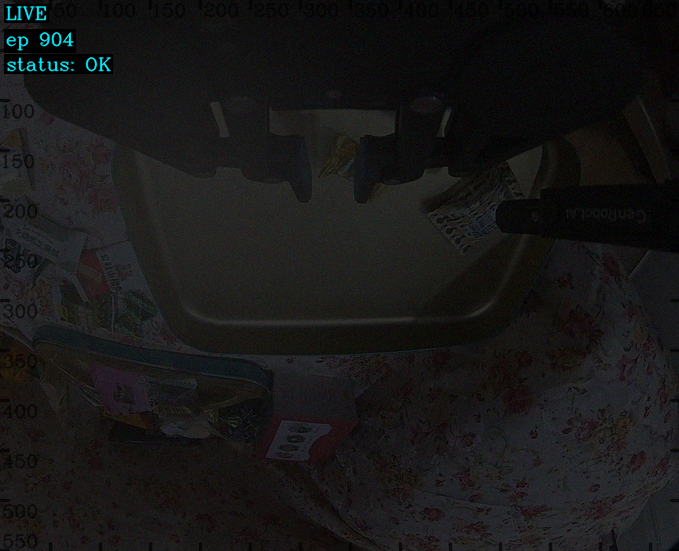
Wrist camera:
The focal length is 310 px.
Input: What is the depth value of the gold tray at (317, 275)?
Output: 25.4 cm
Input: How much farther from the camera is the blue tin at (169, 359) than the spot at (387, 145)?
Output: 20.2 cm
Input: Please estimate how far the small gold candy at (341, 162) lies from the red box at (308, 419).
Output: 26.6 cm
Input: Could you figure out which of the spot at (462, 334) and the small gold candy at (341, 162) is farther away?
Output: the spot at (462, 334)
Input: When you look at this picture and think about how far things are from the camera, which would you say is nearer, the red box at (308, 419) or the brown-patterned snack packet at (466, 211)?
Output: the brown-patterned snack packet
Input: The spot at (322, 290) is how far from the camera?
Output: 26.6 cm
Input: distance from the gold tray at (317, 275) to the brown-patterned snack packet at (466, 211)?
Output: 12.5 cm
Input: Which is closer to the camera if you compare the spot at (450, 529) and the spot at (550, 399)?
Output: the spot at (550, 399)
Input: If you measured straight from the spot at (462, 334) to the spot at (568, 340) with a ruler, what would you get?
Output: 11.1 cm
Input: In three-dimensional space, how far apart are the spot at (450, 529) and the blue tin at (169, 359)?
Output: 37.2 cm
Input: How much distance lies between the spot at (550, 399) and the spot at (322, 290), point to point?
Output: 21.7 cm
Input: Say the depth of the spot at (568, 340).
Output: 20.0 cm
